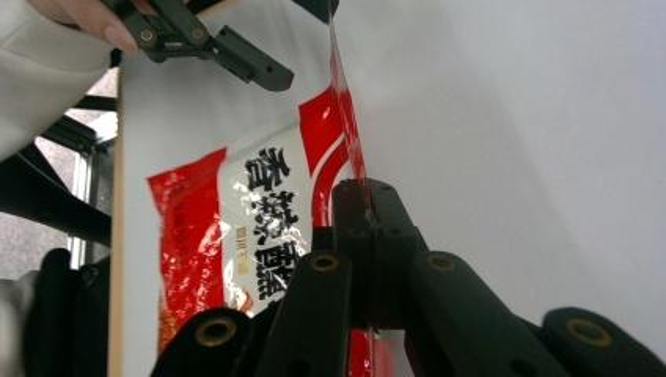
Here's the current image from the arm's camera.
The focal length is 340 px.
Q1. depth of the surface at (421, 165)
a. 12.8 centimeters
b. 18.4 centimeters
A1. b

Q2. I need to know: is the surface at (231, 214) over 10 centimeters from the camera?
a. Yes
b. No
A2. a

Q3. Taking 6.2 centimeters as the threshold, is the surface at (369, 281) beyond it from the camera?
a. Yes
b. No
A3. a

Q4. For this image, determine the depth of the surface at (533, 187).
a. 16.3 centimeters
b. 33.3 centimeters
c. 67.7 centimeters
d. 137.9 centimeters
A4. a

